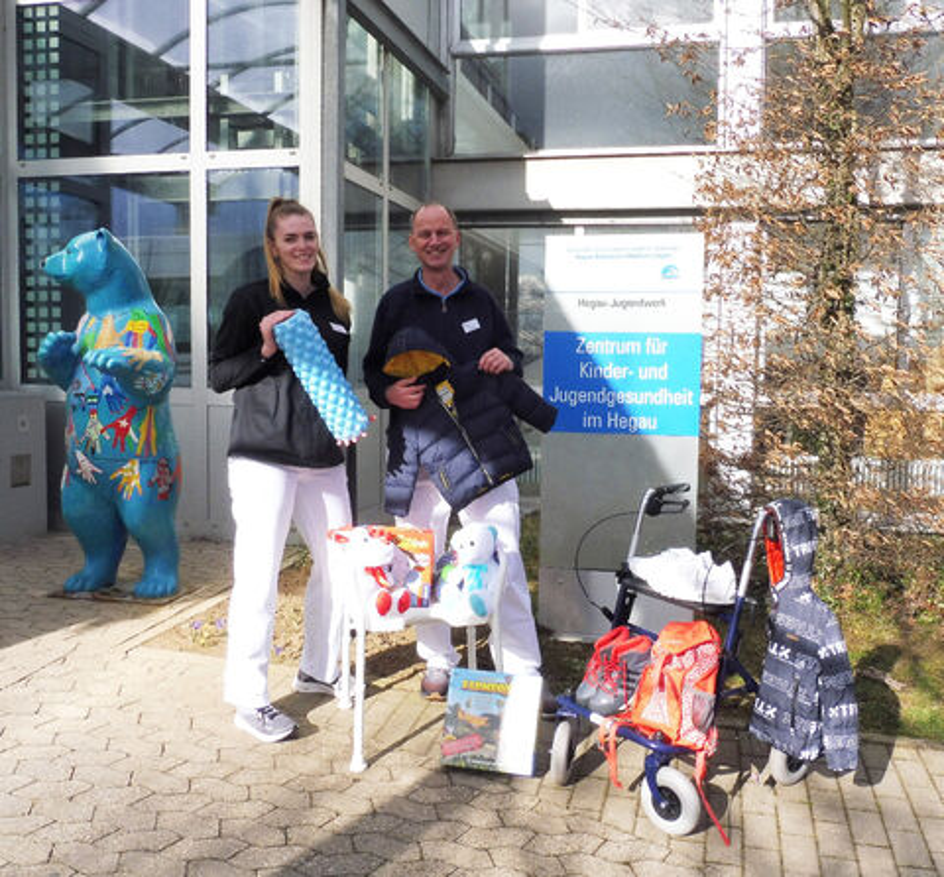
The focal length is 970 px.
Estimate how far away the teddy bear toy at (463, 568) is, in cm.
335.0
